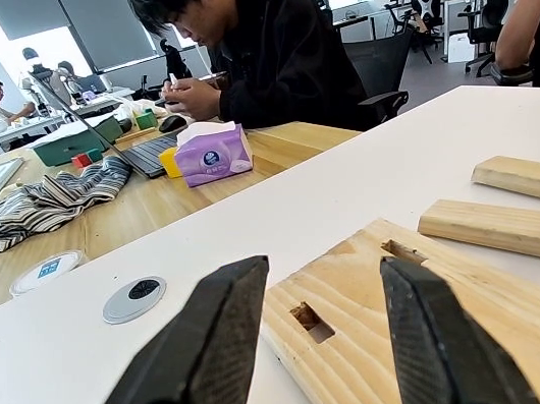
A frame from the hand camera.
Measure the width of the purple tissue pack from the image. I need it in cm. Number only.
7.6
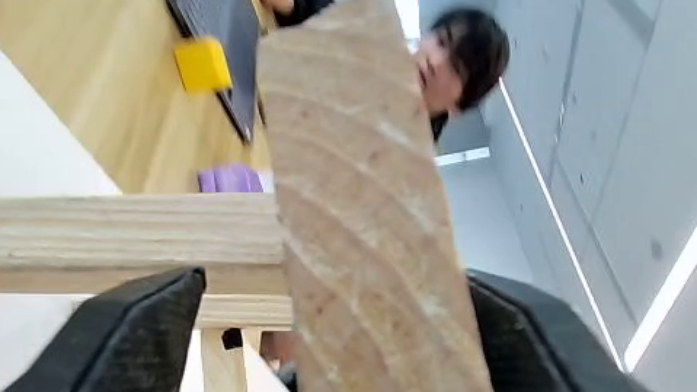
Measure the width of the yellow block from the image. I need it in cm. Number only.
6.3
